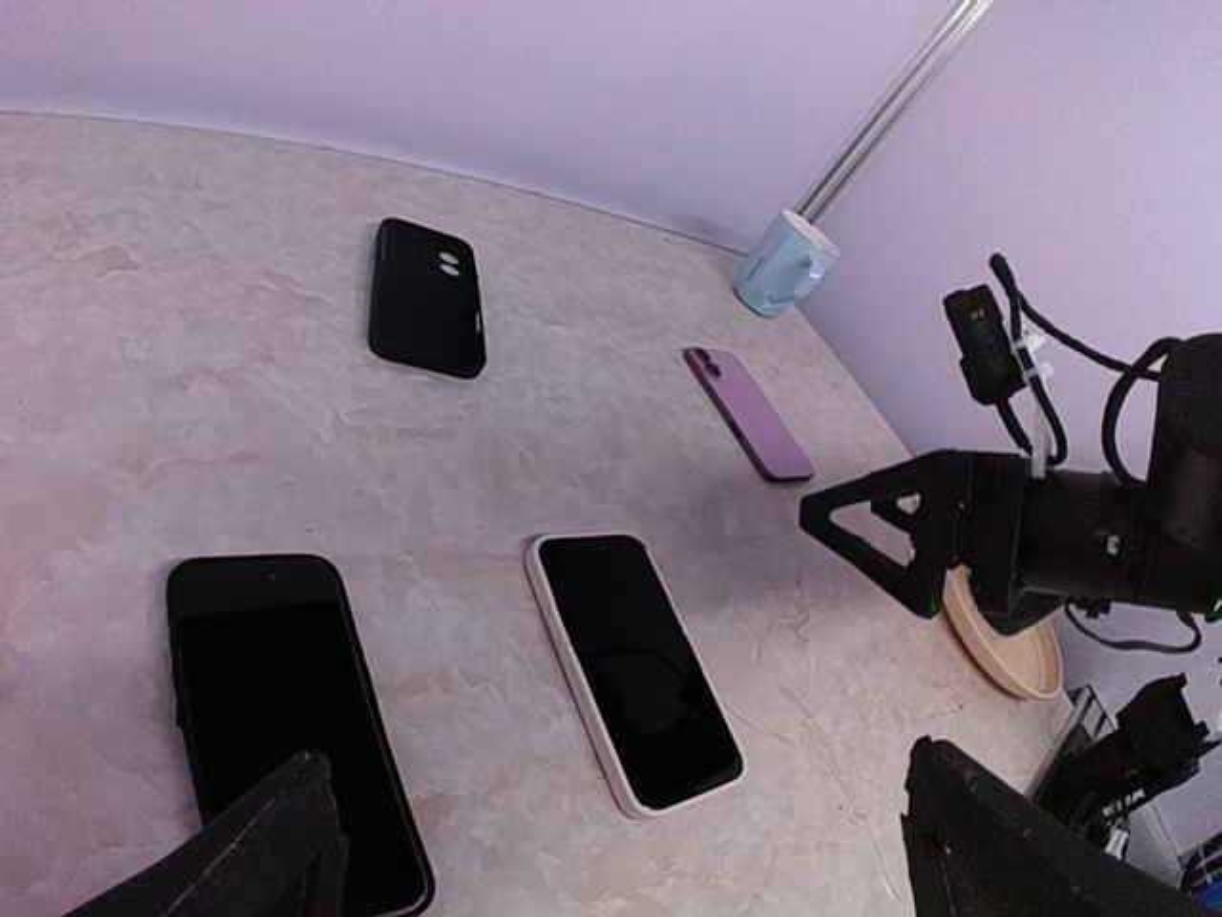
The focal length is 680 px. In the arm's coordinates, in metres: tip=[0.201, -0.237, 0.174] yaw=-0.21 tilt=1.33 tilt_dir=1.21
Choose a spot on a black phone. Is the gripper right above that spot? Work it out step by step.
Black phone: at (273, 686)
Where the gripper would land: (370, 910)
Error right in the image ≈ -0.052 m
Error up in the image ≈ 0.072 m
Image right, in the arm's axes = (cos(yaw), sin(yaw)) = (cos(-0.21), sin(-0.21)) = (0.978, -0.208)
Image up, in the arm's axes = (-sin(yaw), cos(yaw)) = (0.208, 0.978)
Move = error right × image right + error up × image up = -0.052 × (0.978, -0.208) + 0.072 × (0.208, 0.978) = (-0.036, 0.081) m
New position = tip + move = (0.201, -0.237) + (-0.036, 0.081) = (0.165, -0.156) m
Length of the move = √((-0.036)² + 0.081²) = 0.089 m
Lined up (within 0.02 m)? 0.089 ≥ 0.02, so no
